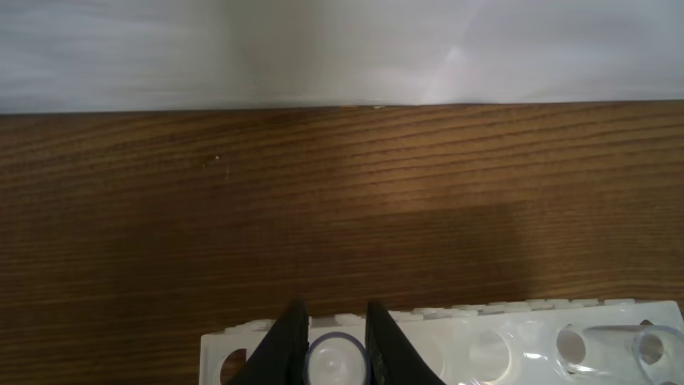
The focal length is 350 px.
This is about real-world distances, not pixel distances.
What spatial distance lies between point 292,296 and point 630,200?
0.25m

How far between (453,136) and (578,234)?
0.356ft

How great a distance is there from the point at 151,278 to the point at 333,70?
0.17m

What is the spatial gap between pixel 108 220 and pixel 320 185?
139mm

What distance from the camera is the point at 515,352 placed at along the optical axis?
0.13m

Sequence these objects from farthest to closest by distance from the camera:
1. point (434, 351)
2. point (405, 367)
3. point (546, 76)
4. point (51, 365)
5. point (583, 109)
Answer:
point (583, 109), point (546, 76), point (51, 365), point (434, 351), point (405, 367)

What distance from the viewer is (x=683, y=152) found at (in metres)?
0.26

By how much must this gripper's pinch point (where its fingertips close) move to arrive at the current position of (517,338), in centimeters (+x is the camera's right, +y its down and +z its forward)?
(6.7, 1.8, 3.1)

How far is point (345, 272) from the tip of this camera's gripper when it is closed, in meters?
0.12

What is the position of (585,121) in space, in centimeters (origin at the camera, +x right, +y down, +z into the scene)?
(19.4, -5.6, 26.5)

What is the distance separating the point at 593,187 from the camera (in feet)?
0.81

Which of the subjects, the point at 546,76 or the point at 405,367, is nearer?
the point at 405,367

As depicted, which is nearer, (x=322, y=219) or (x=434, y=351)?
(x=434, y=351)

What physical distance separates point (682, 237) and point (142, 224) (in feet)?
1.20

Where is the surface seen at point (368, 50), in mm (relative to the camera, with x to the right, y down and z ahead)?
(20, -87, 210)

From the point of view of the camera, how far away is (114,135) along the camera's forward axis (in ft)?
0.79

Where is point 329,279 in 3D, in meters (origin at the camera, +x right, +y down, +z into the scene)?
(-0.003, 0.054, 0.217)

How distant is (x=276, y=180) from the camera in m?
0.23

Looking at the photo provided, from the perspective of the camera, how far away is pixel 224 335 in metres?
0.12

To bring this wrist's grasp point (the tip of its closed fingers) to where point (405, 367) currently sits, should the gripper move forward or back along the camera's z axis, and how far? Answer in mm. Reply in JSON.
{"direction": "back", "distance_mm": 35}

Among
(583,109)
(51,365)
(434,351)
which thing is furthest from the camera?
(583,109)

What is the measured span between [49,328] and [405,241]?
22.0cm

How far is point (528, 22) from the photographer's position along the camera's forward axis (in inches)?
7.50

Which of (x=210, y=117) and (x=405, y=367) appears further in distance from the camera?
(x=210, y=117)

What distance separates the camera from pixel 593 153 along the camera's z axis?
0.26 m

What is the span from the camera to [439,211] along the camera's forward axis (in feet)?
0.77

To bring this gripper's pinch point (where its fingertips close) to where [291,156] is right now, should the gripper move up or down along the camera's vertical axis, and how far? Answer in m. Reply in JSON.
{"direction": "up", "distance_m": 0.061}
